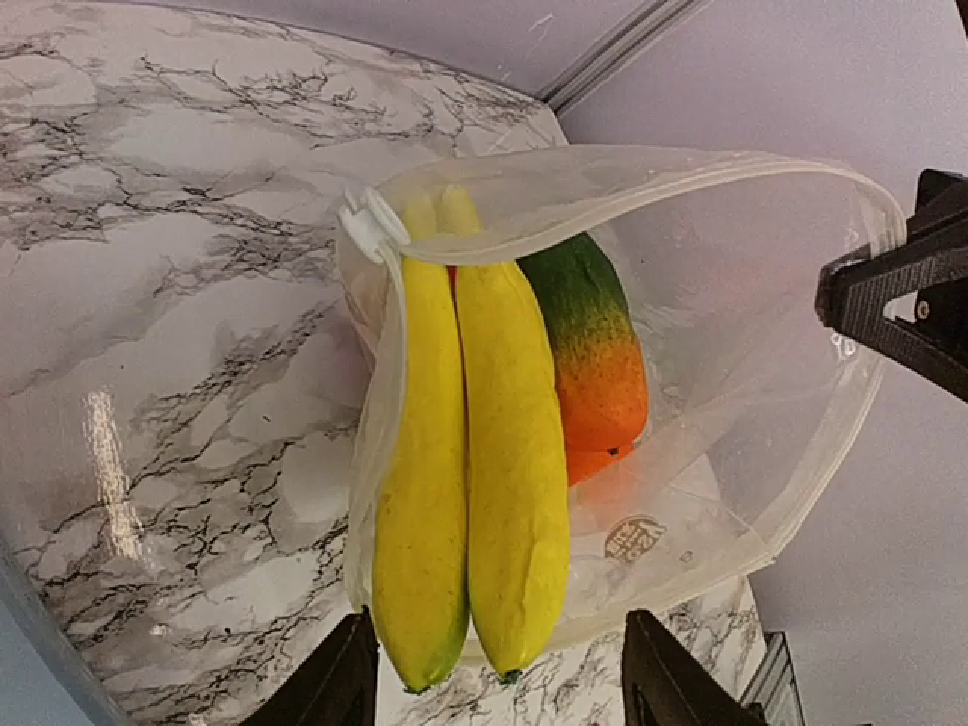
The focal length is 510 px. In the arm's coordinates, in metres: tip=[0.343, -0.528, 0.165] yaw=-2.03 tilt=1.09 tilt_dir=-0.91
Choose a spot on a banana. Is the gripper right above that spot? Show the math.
Banana: pixel (519, 469)
Going straight down, the gripper lands at: (280, 619)
Gap right in the picture: about 0.013 m
Gap up in the picture: about 0.041 m
Picture right, in the arm's axes = (cos(yaw), sin(yaw)) = (cos(-2.03), sin(-2.03)) = (-0.443, -0.896)
Picture up, in the arm's axes = (-sin(yaw), cos(yaw)) = (0.896, -0.443)
Move = gap right * picture right + gap up * picture up = 0.013 * (-0.443, -0.896) + 0.041 * (0.896, -0.443) = (0.031, -0.030) m
New position = tip + move = (0.343, -0.528) + (0.031, -0.030) = (0.374, -0.558) m
Length of the move = sqrt(0.031^2 + (-0.030)^2) = 0.043 m
Lined up (within 0.02 m)? 0.043 >= 0.02, so no
